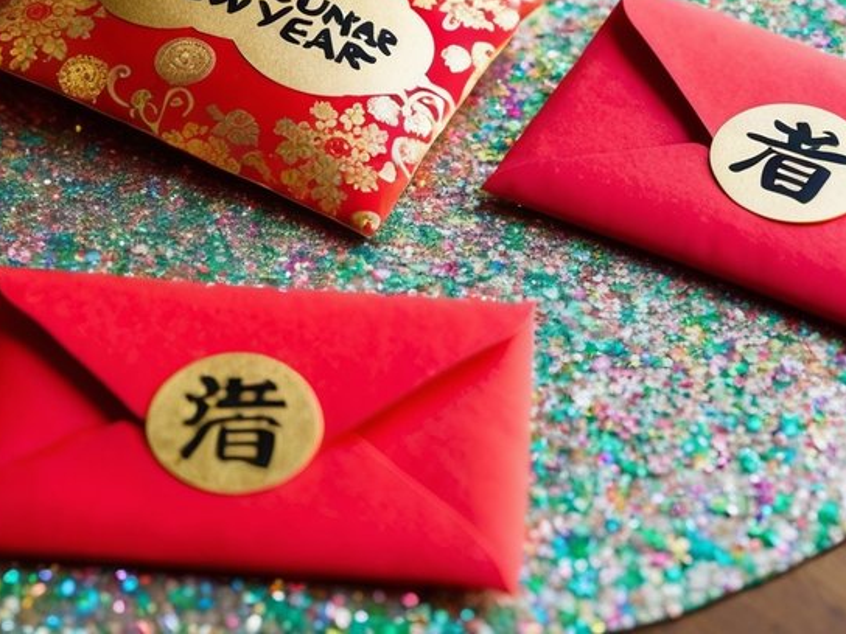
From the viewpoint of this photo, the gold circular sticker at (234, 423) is 88cm away.
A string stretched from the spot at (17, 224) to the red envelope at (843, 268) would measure 25cm.
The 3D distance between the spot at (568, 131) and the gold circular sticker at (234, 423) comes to 15cm.
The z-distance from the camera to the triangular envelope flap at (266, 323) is 91cm.
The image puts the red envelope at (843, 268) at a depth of 92cm.
